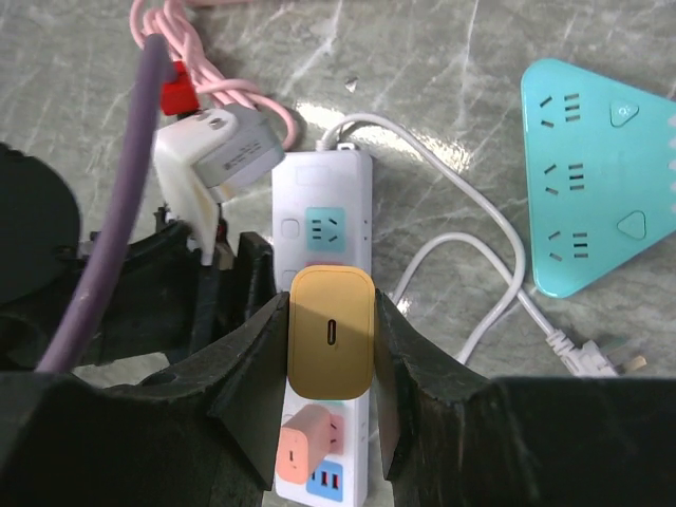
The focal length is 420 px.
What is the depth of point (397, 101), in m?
0.324
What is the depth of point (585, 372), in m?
0.271
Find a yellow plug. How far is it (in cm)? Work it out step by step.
Location: (332, 314)
Endpoints: (329, 398), (333, 266)
Size in pixels = √((333 - 329)² + (398 - 266)²) = 132 px
True size ≈ 4.2 cm
Distance from the camera = focal length × true size / size in pixels = 420 × 4.2 / 132 = 13.4 cm
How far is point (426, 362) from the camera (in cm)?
8.6
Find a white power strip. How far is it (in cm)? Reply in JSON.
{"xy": [322, 189], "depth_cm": 32.3}
